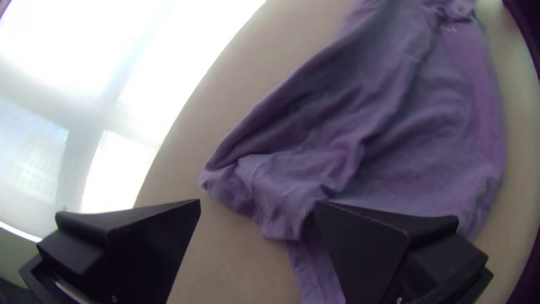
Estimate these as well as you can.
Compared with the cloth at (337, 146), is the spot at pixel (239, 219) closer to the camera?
No
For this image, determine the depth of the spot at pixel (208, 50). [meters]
0.493 m
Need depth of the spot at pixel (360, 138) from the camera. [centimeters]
15.8 cm
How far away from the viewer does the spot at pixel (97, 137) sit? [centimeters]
41.1 cm
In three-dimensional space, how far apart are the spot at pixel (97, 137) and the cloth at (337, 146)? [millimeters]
578 mm
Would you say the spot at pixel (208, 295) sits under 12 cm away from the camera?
No
